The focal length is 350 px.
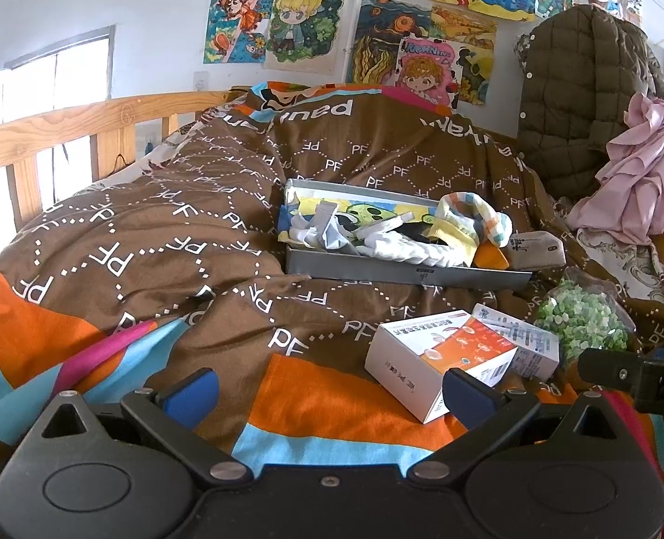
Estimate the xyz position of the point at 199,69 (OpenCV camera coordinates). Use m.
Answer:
(-0.518, -0.801, 1.137)

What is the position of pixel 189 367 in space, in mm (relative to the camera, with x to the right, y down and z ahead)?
(-98, 67, 217)

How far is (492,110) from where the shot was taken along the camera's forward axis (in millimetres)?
1137

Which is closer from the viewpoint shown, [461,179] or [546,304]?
[546,304]

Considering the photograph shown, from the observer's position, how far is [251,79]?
1.156 metres

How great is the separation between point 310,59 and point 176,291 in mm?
1157

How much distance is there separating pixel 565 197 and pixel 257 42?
3.821 ft

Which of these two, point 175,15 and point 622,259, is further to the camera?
point 175,15

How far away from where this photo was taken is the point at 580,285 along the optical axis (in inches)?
15.11

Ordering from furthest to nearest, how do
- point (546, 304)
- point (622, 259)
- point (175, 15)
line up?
1. point (175, 15)
2. point (622, 259)
3. point (546, 304)

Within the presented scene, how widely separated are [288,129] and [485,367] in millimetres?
676

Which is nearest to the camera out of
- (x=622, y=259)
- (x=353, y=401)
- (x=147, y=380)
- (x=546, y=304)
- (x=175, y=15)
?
(x=147, y=380)

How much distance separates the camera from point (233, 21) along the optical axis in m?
1.044

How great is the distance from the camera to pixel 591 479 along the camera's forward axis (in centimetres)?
4.4

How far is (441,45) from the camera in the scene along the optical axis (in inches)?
40.90

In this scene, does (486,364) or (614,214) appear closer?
(486,364)

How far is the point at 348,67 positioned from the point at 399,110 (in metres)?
0.486

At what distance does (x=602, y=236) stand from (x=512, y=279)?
0.334 m

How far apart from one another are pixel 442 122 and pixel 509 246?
48.5cm

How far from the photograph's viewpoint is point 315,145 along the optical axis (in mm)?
705

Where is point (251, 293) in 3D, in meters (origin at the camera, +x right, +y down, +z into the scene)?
(-0.071, 0.021, 0.302)

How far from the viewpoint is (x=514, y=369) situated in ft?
1.079

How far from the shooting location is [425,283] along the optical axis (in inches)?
16.92
